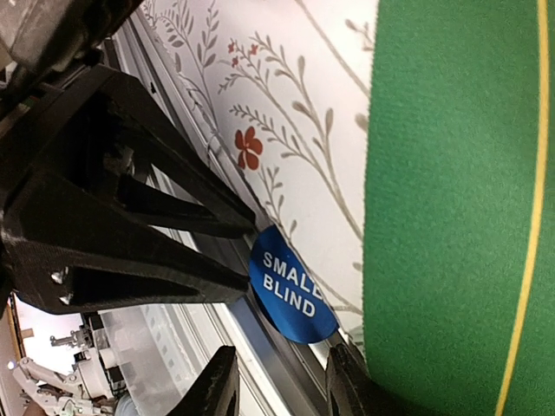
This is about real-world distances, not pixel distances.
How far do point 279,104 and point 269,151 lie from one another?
14mm

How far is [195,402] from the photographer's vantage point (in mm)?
60

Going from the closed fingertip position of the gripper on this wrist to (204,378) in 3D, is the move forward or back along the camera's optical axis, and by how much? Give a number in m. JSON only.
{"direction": "back", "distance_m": 0.023}

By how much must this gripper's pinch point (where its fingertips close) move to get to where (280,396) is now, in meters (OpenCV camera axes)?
(-0.001, 0.022, 0.006)

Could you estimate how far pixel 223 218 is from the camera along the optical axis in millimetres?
118

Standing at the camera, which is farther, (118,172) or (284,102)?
(118,172)

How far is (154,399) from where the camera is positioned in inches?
10.41

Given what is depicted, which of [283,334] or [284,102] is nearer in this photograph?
[284,102]

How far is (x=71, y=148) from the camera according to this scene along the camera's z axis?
0.257ft

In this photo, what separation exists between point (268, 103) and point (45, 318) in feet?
10.829

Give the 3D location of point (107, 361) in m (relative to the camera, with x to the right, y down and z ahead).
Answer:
(-0.371, 0.335, 0.502)

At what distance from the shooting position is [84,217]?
62 millimetres

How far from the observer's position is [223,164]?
0.458 feet

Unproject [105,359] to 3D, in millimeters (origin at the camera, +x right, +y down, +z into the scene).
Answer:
(-379, 333, 509)

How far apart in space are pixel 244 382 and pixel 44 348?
3105mm

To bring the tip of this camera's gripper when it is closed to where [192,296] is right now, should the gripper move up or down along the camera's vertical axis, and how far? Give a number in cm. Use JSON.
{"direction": "up", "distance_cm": 2.0}

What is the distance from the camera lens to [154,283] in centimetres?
9.8

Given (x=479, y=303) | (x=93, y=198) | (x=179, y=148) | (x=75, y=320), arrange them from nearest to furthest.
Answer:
1. (x=479, y=303)
2. (x=93, y=198)
3. (x=179, y=148)
4. (x=75, y=320)

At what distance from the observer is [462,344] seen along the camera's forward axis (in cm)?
4.8

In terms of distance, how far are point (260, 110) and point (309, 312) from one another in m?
0.070

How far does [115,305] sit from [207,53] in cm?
10.4

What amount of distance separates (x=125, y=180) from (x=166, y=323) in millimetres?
100

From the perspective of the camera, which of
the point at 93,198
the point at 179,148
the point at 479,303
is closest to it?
the point at 479,303

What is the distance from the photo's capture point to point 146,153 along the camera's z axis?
9.7 cm

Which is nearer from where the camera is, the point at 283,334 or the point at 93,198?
the point at 93,198

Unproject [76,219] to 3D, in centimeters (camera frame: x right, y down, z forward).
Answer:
(-4.9, 0.3, 6.0)

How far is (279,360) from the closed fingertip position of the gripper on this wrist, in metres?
0.019
